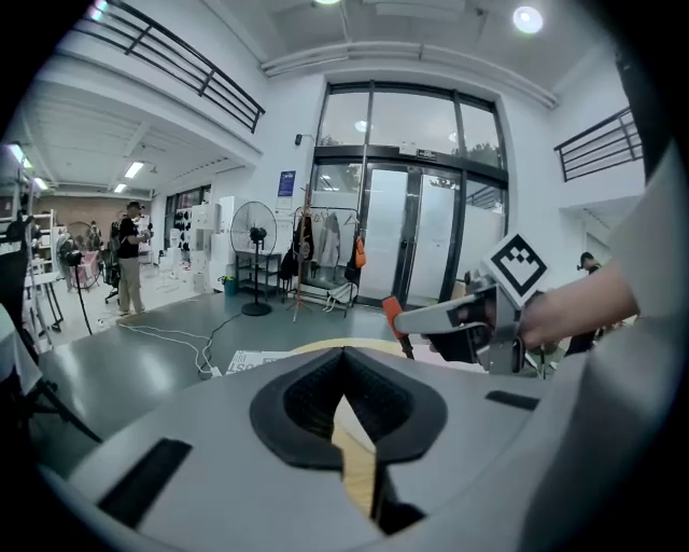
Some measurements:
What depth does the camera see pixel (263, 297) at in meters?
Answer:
2.5
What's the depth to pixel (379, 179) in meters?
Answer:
2.5
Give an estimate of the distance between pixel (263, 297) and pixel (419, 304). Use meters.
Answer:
2.6
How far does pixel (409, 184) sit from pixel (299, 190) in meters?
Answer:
1.8
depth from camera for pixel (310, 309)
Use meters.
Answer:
2.4
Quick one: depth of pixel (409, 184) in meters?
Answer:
2.4
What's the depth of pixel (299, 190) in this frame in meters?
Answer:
2.5
